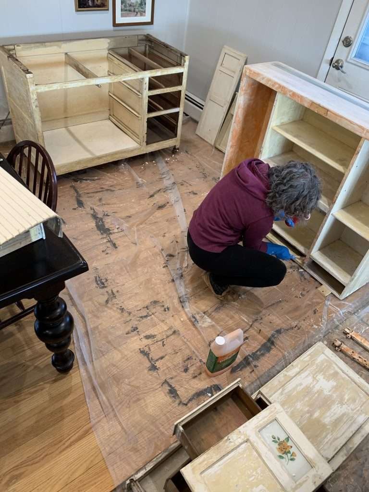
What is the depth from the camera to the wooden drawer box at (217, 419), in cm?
128.5
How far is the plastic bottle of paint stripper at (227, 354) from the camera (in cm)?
167.0
